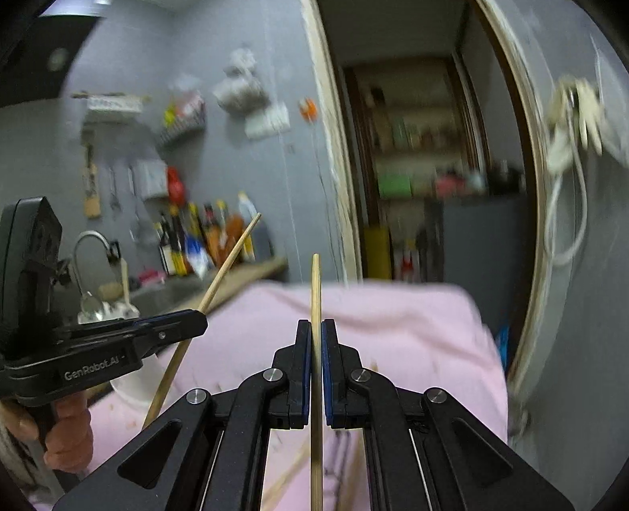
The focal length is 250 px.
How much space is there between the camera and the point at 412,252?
1.712 meters

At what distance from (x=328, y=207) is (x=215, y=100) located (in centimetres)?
68.1

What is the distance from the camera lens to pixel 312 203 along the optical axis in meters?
0.814

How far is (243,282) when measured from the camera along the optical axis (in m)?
0.691

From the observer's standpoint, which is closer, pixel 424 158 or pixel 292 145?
pixel 292 145

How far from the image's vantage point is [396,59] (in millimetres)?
1540

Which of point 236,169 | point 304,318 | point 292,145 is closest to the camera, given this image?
point 304,318

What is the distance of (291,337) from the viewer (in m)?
0.372

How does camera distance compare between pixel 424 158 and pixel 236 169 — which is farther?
pixel 424 158

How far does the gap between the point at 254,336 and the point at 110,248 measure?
2.367 feet

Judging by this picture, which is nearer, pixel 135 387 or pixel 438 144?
pixel 135 387

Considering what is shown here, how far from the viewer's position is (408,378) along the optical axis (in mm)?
245

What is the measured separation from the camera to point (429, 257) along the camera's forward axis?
1460mm

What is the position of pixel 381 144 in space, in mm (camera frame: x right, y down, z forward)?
(553, -918, 1843)

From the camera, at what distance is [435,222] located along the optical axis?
3.784ft

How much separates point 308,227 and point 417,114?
161.2 centimetres

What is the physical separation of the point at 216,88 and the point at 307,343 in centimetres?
110.9

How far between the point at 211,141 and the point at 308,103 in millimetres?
445

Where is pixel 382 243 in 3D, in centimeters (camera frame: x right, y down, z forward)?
(49.1, -8.7, 174.6)

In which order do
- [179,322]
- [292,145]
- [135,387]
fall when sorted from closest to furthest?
[179,322] → [135,387] → [292,145]

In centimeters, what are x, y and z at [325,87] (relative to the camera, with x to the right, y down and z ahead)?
(3.7, -56.8, 68.9)

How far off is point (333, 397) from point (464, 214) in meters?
1.118

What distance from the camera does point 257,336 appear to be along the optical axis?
38.5 centimetres
